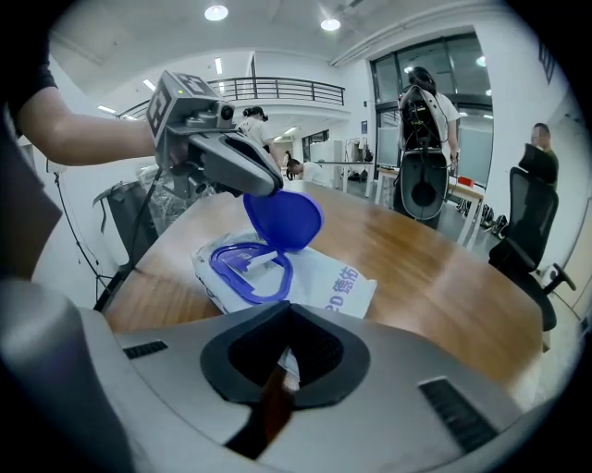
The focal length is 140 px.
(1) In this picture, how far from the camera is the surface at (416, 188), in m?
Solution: About 0.801 m
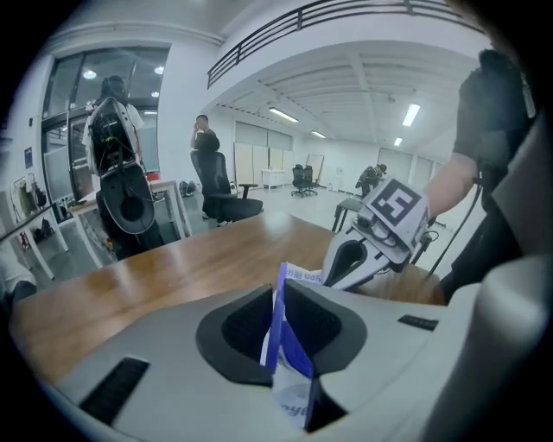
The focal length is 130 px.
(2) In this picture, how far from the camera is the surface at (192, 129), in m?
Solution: About 2.611 m
